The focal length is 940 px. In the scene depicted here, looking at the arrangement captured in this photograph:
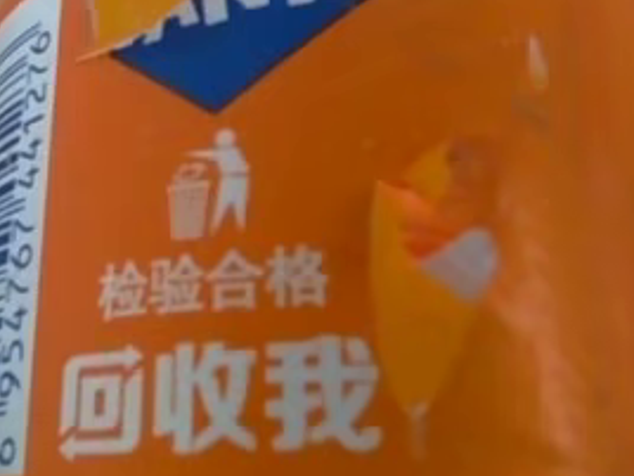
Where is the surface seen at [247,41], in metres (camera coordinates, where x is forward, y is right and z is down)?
(0.058, -0.004, -0.012)

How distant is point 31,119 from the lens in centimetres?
6.3

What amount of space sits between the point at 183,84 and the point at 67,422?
2.2cm

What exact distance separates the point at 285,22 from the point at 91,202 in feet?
0.06

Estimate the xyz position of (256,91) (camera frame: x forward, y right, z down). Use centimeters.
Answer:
(5.8, -0.4, -0.9)

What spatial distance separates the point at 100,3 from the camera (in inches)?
2.44

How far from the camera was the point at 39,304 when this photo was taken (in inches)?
2.30

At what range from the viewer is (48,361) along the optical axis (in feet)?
0.19

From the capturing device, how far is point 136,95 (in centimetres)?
5.9

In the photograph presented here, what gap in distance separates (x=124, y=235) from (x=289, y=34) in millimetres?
16

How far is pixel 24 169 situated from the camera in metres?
0.06

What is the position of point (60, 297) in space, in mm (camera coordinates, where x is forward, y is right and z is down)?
(58, -16, 4)

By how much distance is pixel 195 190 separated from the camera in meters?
0.06

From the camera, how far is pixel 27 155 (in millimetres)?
62

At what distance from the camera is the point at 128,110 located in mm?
59
